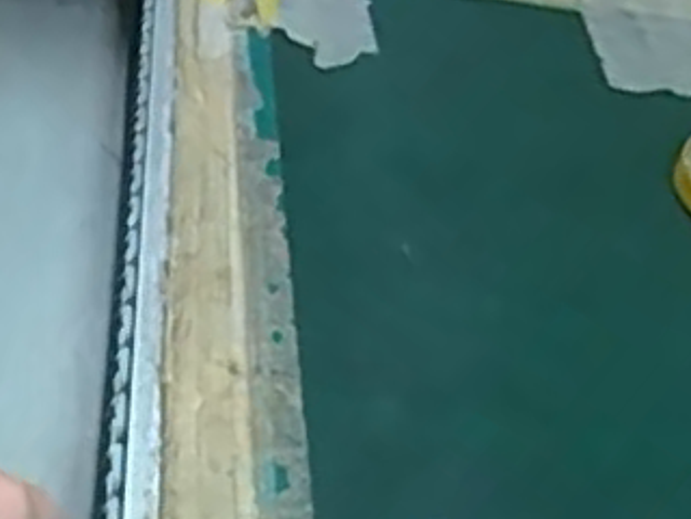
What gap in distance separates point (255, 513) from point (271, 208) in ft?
0.427

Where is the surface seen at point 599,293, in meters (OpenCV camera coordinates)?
(0.081, 0.011, 0.426)

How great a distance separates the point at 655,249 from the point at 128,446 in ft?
0.707

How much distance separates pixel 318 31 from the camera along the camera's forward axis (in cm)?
53.1

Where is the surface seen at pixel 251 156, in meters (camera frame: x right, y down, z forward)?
(-0.034, -0.037, 0.443)

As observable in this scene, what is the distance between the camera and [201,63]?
19.33 inches

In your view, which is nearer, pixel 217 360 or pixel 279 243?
pixel 217 360

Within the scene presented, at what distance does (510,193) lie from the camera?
0.468 meters

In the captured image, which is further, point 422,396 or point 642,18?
point 642,18

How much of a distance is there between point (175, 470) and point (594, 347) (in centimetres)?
14.3

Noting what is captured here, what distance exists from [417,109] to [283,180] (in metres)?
0.090

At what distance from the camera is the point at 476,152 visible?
489mm

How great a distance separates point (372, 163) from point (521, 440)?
132mm

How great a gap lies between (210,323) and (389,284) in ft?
0.218

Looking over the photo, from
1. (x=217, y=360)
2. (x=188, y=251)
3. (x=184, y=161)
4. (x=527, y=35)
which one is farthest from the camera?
(x=527, y=35)

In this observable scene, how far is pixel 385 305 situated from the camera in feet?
1.293

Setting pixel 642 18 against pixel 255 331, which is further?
pixel 642 18

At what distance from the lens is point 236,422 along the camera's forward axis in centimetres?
33.9

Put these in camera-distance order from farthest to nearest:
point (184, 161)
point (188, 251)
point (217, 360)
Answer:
point (184, 161) > point (188, 251) > point (217, 360)

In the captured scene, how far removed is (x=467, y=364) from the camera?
14.94 inches

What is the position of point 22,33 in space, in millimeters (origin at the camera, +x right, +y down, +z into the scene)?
(-190, -134, 713)

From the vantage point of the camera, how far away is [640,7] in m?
0.621

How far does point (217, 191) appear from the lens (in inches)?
16.72
